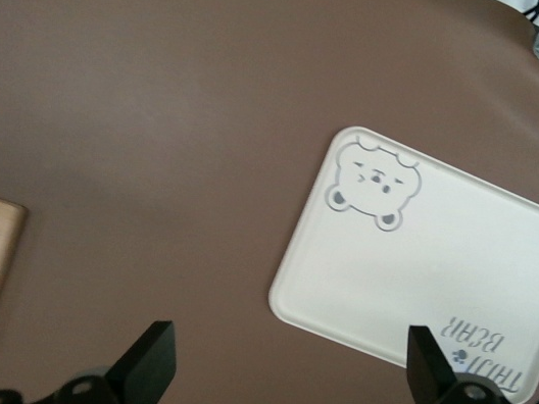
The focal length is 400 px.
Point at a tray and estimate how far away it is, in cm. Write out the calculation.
Pixel: (405, 241)
Edges: (393, 362), (470, 175)
Apparent span = sqrt((470 - 393)^2 + (362 - 175)^2) = 202 px
Physical span ≈ 26.9 cm
Distance from the camera = focal length * physical span / apparent span = 400 * 26.9 / 202 = 53.3 cm
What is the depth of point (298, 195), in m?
0.512
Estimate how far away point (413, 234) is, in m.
0.523
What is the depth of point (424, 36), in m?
0.521
